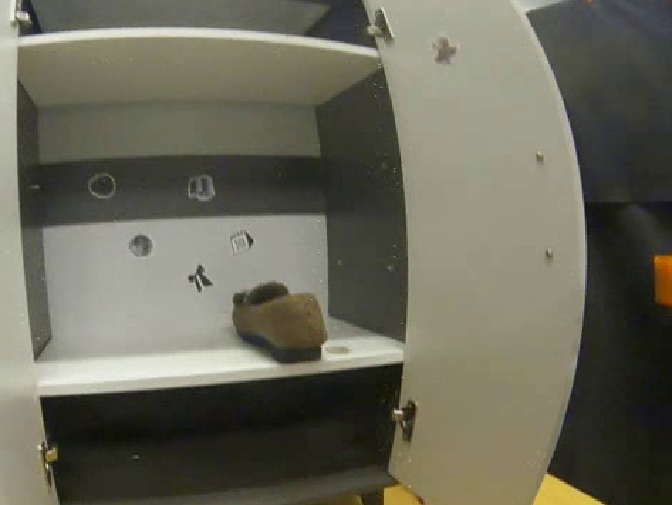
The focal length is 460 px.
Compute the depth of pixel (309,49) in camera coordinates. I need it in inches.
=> 22.3 inches.
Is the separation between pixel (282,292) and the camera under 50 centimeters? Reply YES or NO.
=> NO.
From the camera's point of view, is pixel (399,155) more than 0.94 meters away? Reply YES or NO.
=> NO.
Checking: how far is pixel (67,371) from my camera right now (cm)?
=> 42.2 centimeters.
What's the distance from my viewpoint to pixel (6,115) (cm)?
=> 34.1 centimeters.
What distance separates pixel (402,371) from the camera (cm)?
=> 58.5 centimeters.
